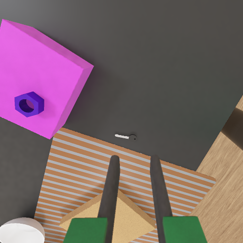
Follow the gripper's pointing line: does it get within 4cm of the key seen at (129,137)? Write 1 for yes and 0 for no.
0

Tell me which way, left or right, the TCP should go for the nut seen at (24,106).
Left

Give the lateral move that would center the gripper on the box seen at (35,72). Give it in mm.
142mm left

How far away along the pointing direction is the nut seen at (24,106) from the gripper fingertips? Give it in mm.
Approx. 113mm

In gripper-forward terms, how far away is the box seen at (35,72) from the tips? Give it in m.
Approx. 0.123m

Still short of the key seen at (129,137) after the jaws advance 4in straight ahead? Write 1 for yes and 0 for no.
1

